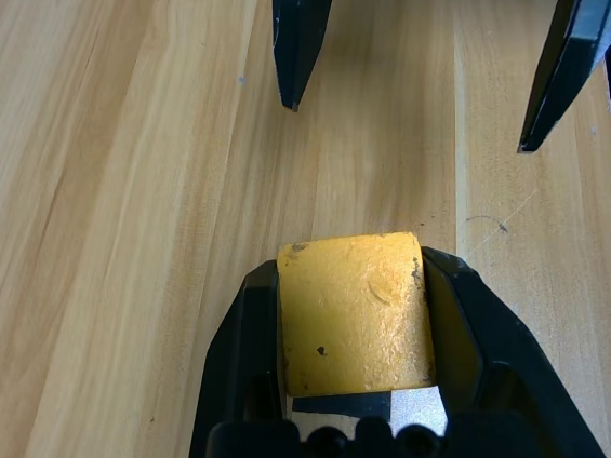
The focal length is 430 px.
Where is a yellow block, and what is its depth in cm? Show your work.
Position in the image: (354, 307)
Opposite edges: (348, 238), (361, 392)
Span in the image = sqrt((361 - 348)^2 + (392 - 238)^2) = 155 px
Real span: about 4.3 cm
Depth = focal length * real span / span in the image = 430 * 4.3 / 155 = 11.9 cm
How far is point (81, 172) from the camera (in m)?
0.266
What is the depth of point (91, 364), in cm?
23.4
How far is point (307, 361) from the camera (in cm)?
11.7
